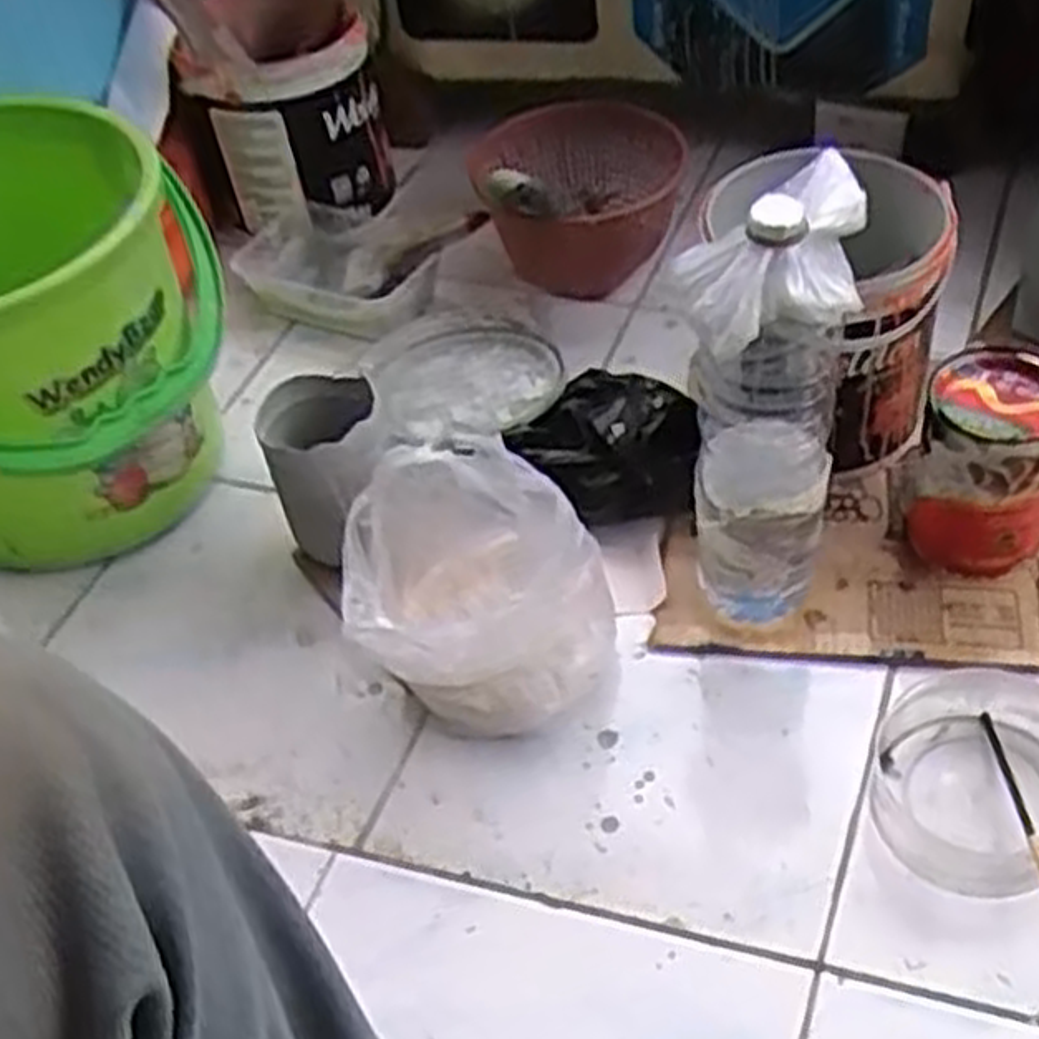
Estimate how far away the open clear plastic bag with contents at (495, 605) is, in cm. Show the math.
Endpoints: (478, 438), (480, 738)
Actual span: about 19.4 cm
Span in pixels = sqrt((480 - 478)^2 + (738 - 438)^2) = 300 px
Focal length: about 1260 px
Depth = focal length * actual span / span in pixels = 1260 * 19.4 / 300 = 81.5 cm
